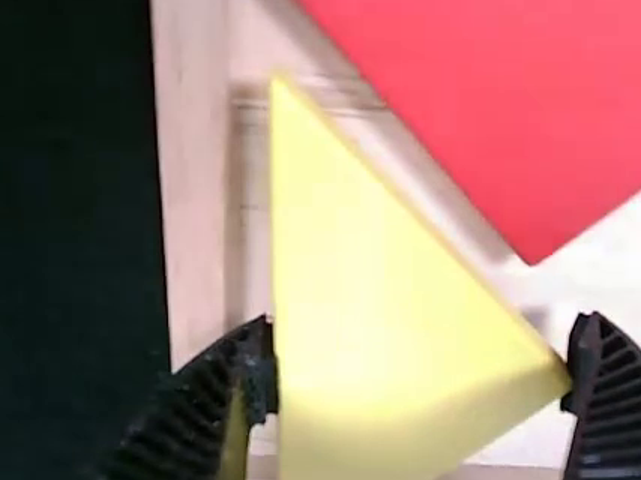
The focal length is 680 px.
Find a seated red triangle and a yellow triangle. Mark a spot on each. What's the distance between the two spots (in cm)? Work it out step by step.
Seated red triangle: at (541, 62), depth: about 11.4 cm
Yellow triangle: at (376, 392), depth: about 12.2 cm
Offset across the image: about 6.3 cm
Depth offset = 12.2 - 11.4 = 0.8 cm
Straight-line distance = sqrt(offset across the image^2 + depth offset^2) = sqrt(6.3^2 + 0.8^2) = 6.4 cm
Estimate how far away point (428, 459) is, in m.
0.13
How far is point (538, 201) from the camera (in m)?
0.13
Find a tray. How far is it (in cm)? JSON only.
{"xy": [188, 120], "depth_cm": 11.6}
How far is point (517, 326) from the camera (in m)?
0.12
